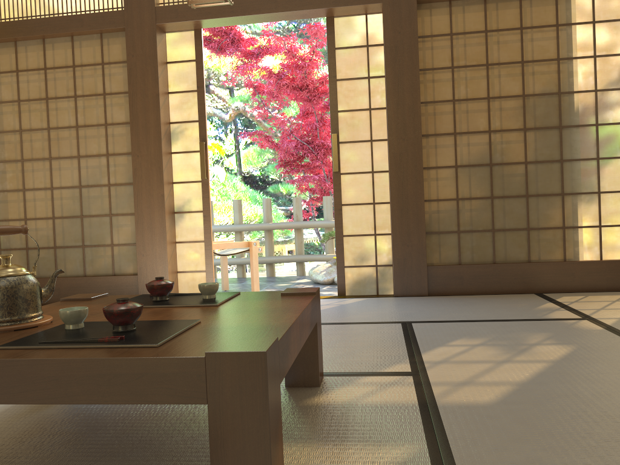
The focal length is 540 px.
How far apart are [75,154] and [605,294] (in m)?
4.24

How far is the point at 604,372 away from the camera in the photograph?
199cm

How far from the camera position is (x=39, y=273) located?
4.56m

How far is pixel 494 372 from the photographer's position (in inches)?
80.9

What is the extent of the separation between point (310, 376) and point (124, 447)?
2.30ft

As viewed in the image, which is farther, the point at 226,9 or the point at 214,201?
the point at 214,201

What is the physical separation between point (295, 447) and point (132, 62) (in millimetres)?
3717

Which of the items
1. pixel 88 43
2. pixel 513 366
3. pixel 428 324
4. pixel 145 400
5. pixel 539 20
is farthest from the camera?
pixel 88 43

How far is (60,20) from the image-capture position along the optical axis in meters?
4.37

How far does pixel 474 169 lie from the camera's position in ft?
13.4

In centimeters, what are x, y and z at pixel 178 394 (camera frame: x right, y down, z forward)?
(-27, 34, 112)

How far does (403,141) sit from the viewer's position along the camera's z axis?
4050 mm

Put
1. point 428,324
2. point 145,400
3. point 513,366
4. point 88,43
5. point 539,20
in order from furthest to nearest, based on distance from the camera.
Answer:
point 88,43 > point 539,20 > point 428,324 > point 513,366 > point 145,400

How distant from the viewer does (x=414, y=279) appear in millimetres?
4069

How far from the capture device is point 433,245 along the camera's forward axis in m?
4.14

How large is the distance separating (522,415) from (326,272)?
4.44m

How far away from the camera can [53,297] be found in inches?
177

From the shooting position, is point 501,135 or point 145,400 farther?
point 501,135

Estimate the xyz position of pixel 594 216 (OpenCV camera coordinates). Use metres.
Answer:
(2.11, -0.12, 3.98)

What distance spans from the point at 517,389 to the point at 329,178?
6.51 metres

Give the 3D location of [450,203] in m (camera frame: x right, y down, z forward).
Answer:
(1.08, -0.22, 4.11)

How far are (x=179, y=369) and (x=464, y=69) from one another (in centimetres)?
362

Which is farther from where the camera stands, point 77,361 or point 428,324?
point 428,324
